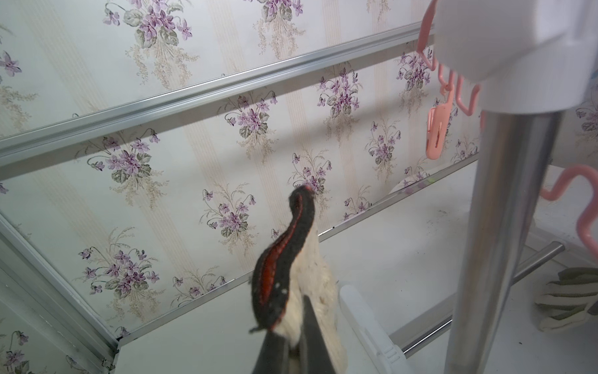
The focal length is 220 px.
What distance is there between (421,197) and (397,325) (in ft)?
1.17

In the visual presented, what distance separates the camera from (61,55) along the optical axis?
287 millimetres

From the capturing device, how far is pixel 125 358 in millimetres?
421

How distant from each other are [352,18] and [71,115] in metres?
0.52

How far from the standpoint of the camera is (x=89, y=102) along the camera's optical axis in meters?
0.32

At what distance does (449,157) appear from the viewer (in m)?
0.74

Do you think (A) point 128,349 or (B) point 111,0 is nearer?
(B) point 111,0

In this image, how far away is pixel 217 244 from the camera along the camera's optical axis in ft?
1.65

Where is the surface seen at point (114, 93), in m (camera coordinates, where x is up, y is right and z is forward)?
(0.132, -0.277, 0.325)

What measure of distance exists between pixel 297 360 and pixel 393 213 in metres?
0.58

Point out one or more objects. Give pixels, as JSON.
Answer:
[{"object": "dirty cream glove", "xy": [310, 270]}]

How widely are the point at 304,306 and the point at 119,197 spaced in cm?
42.7

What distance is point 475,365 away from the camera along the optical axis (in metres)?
0.15

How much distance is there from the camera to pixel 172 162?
1.308ft

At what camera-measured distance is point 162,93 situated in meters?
0.35

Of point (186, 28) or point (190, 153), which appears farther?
point (190, 153)

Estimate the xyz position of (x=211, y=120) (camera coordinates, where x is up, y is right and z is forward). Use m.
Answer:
(0.118, -0.164, 0.412)

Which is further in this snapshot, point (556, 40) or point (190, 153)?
point (190, 153)
